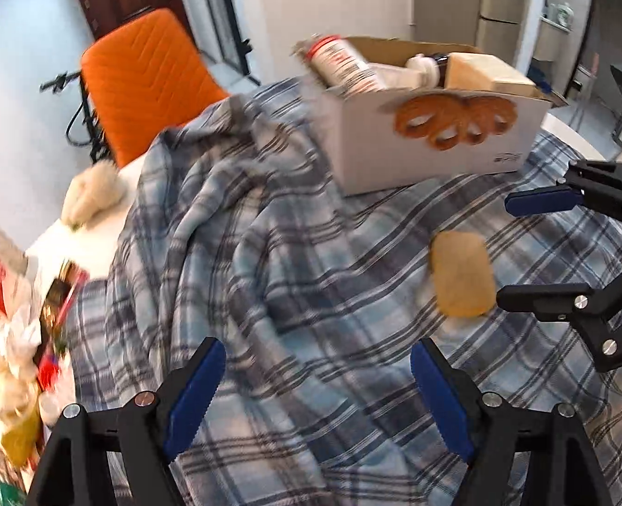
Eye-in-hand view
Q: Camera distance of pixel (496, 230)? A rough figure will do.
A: I'd say 0.20m.
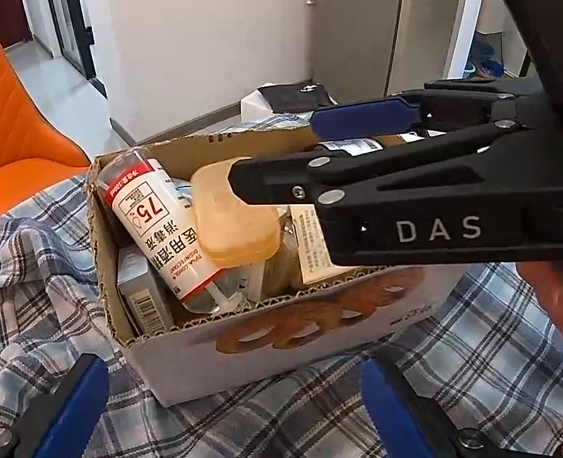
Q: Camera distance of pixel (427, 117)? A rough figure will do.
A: I'd say 0.17m.
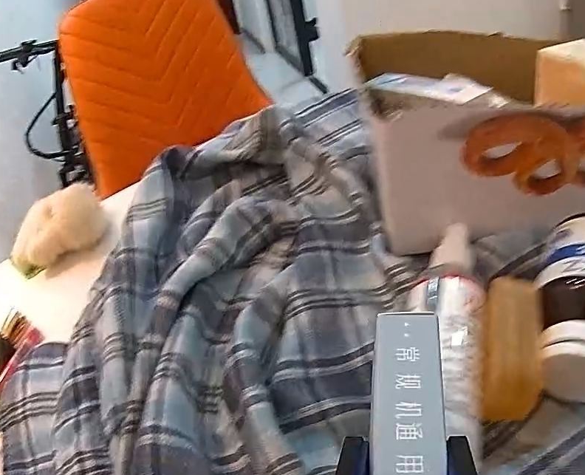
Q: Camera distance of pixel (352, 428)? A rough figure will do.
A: I'd say 0.19m.
